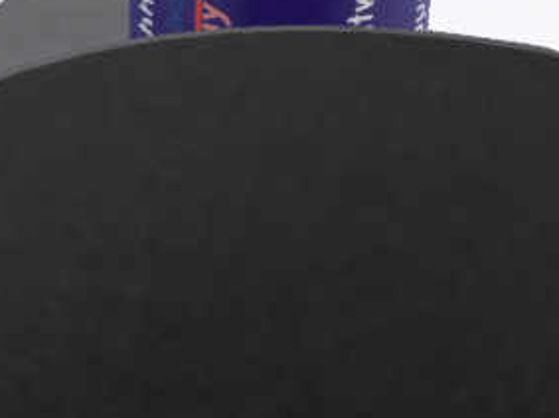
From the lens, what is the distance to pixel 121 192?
0.433 m

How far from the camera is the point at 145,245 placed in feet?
1.451

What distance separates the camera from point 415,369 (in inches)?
18.39

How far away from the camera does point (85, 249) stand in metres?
0.434

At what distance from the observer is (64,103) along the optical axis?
41.5cm

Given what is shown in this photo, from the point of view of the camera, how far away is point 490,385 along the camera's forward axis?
18.23 inches
